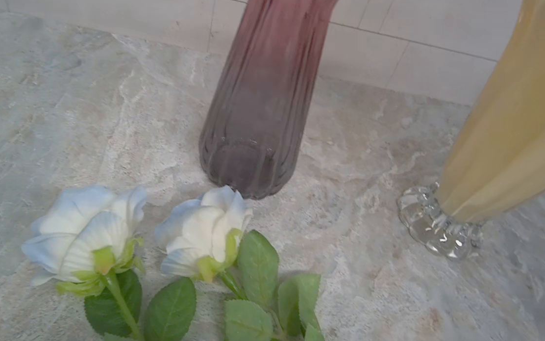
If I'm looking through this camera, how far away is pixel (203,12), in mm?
491

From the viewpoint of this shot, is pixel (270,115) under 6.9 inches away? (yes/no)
No.

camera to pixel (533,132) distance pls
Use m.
0.263

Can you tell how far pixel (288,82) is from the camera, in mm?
264

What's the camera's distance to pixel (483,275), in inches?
13.7

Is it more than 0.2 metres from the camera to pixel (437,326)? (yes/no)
Yes.

